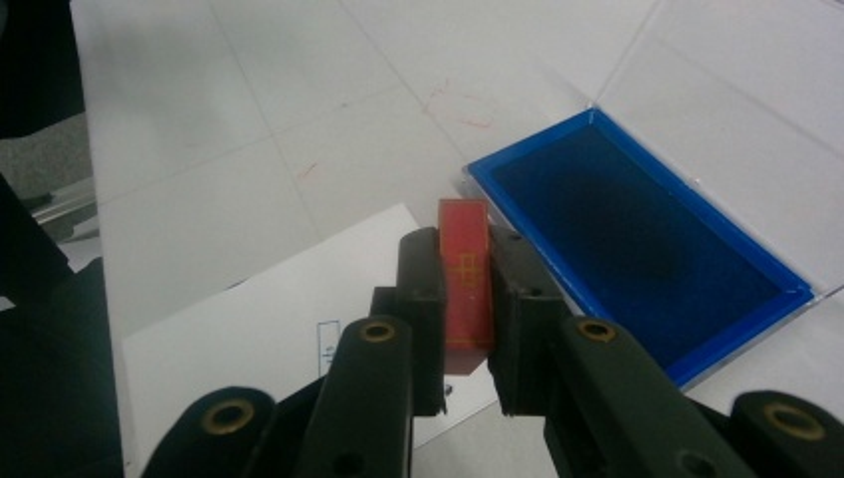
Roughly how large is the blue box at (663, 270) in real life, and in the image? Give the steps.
Physical span ≈ 13.1 cm
Endpoints: (514, 145), (747, 341)
Apparent span = sqrt((747 - 514)^2 + (341 - 145)^2) = 304 px
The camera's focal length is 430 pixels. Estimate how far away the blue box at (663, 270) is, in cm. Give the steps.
Depth = focal length * physical span / apparent span = 430 * 13.1 / 304 = 18.5 cm
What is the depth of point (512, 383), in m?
0.079
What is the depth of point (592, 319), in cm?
7.5
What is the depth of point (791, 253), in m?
0.199
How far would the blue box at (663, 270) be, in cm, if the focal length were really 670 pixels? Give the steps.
Depth = focal length * physical span / apparent span = 670 * 13.1 / 304 = 28.9 cm
